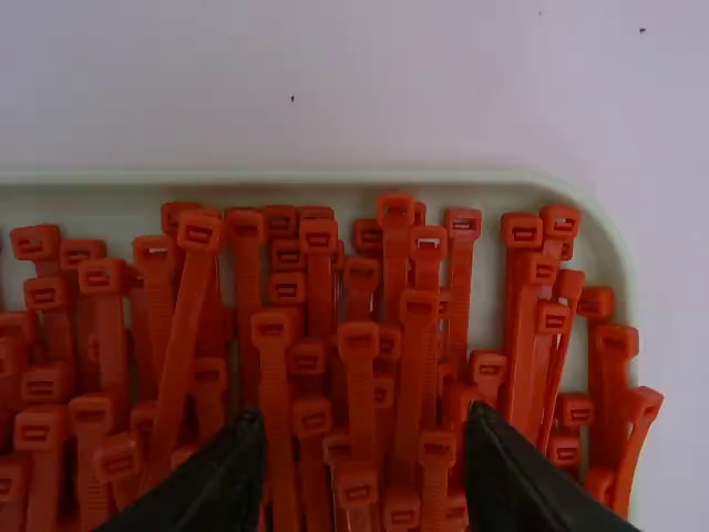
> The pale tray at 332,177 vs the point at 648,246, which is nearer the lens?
The pale tray at 332,177
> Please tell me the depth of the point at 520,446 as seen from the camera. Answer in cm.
7.2 cm
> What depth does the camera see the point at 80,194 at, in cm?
10.6 cm
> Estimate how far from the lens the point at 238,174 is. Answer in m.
0.109 m
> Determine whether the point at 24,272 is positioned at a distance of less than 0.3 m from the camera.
Yep
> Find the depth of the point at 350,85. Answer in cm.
12.2 cm
